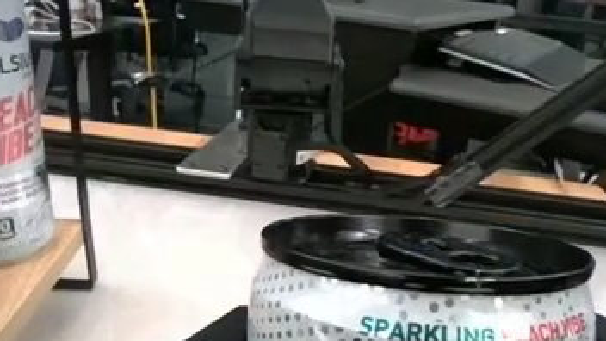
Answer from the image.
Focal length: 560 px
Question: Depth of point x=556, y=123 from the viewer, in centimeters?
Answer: Point x=556, y=123 sits about 42.6 centimeters away.

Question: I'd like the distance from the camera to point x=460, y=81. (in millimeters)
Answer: Roughly 767 millimeters.

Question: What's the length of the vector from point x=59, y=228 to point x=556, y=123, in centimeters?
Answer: It's about 35.7 centimeters.

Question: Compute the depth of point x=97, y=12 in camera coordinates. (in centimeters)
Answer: Somewhere near 212.0 centimeters.

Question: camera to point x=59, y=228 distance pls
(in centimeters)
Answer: 32.4 centimeters from the camera.

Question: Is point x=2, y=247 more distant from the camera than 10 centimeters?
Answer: yes

